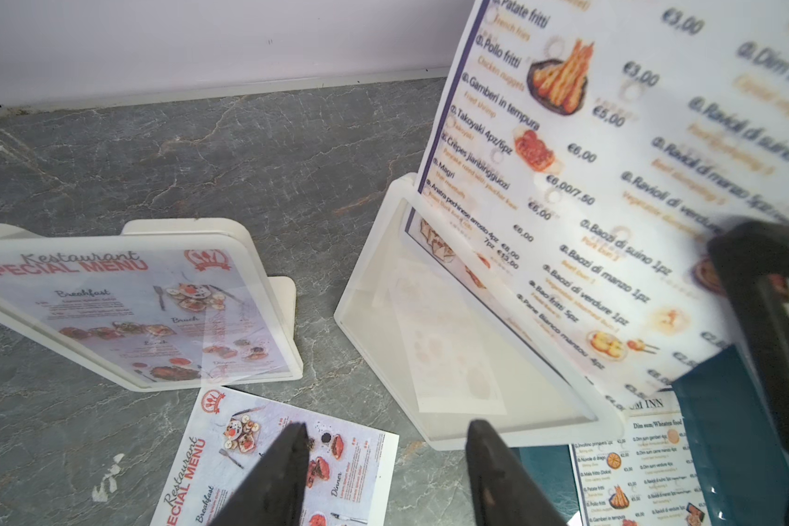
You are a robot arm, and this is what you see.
end effector to the pink menu at (124, 307) axial: 10.4 centimetres.
the pink menu at (124, 307) lateral side: Left.
